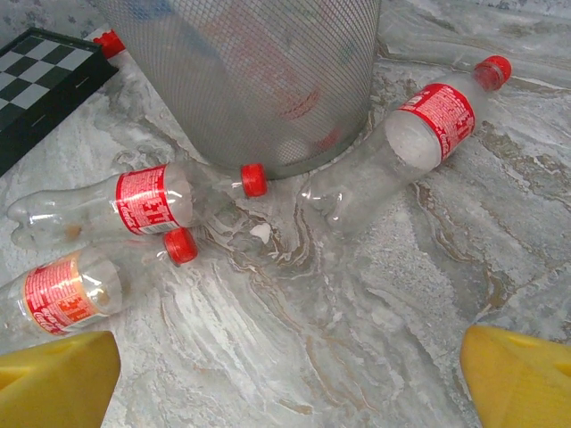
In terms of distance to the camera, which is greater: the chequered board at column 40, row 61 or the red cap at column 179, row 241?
Between the chequered board at column 40, row 61 and the red cap at column 179, row 241, the more distant from the lens is the chequered board.
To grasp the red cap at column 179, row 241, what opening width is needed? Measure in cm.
The red cap at column 179, row 241 is approximately 2.3 centimetres in width.
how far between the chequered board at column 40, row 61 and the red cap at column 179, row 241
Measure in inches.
In the real scene, the chequered board at column 40, row 61 and the red cap at column 179, row 241 are separated by 16.3 inches, point to point.
